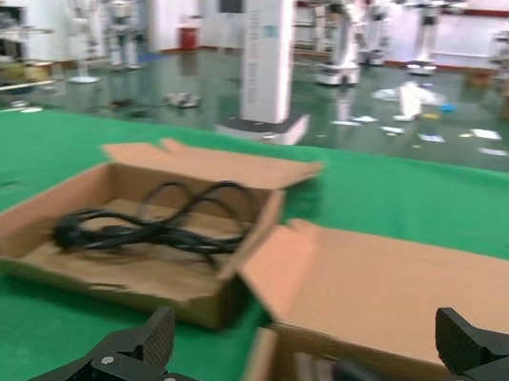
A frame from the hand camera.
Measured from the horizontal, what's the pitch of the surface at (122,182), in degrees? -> 84 degrees
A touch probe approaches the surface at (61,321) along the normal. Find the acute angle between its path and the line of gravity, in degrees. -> 0 degrees
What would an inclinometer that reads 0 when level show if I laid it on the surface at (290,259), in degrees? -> 30 degrees
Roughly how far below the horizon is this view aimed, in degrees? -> 26 degrees
